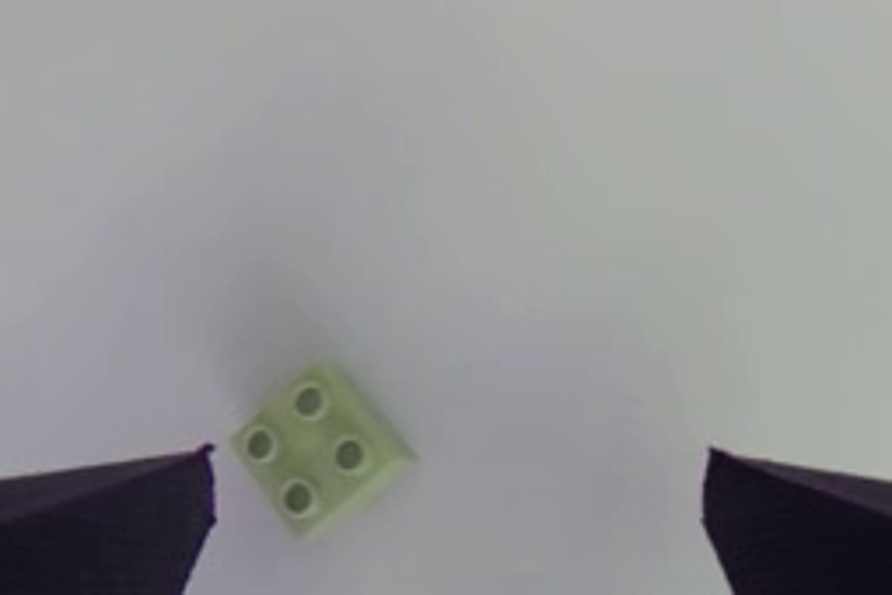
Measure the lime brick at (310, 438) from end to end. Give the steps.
Actual size ≈ 3.4 cm
Edges: (276, 393), (359, 502)
Apparent size = √((359 − 276)² + (502 − 393)²) = 137 px
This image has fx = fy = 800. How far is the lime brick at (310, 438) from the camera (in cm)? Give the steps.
Distance from the camera = focal length × actual size / apparent size = 800 × 3.4 / 137 = 19.9 cm
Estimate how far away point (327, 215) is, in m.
0.218
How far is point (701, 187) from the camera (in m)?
0.200
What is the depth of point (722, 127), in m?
0.203
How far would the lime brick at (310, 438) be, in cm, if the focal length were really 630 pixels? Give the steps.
Distance from the camera = focal length × actual size / apparent size = 630 × 3.4 / 137 = 15.6 cm
